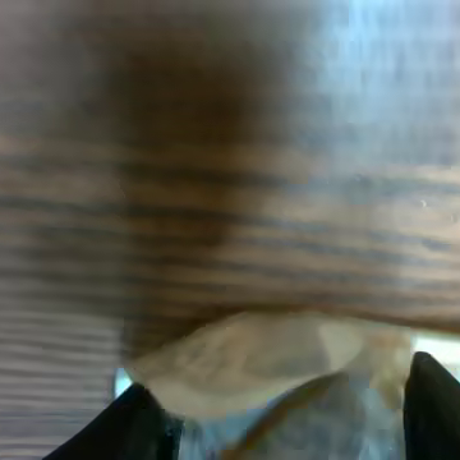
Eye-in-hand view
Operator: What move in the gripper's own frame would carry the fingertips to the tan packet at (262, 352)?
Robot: Left: 0.6 cm; up: 0.1 cm; forward: 0.8 cm
